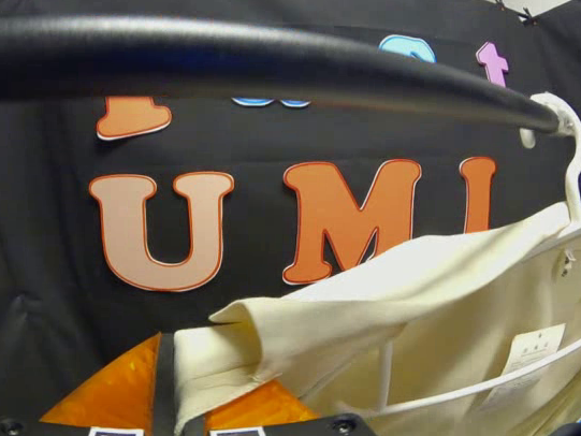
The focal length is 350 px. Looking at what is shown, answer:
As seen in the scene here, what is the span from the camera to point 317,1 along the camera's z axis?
2.500 ft

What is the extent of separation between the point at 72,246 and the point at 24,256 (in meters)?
0.129

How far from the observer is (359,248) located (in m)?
0.768

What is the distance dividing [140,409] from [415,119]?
32.98 inches

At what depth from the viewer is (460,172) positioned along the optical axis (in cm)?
79.5

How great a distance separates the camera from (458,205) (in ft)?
2.623

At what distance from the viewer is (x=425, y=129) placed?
0.773m

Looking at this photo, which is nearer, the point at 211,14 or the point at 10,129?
the point at 10,129

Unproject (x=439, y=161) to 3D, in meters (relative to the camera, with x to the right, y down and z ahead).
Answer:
(0.378, -0.138, 0.784)

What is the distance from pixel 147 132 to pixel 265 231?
0.360 metres

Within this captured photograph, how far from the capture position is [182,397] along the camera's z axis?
86 millimetres

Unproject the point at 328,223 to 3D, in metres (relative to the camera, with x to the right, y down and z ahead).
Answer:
(0.084, 0.016, 0.755)

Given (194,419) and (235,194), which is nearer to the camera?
(194,419)

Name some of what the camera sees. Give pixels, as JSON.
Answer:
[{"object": "cream garment", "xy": [459, 335]}, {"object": "black rail", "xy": [93, 60]}]

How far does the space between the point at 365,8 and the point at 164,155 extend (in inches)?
28.22

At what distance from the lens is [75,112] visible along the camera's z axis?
652 millimetres

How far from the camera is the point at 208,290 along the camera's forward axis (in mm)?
746
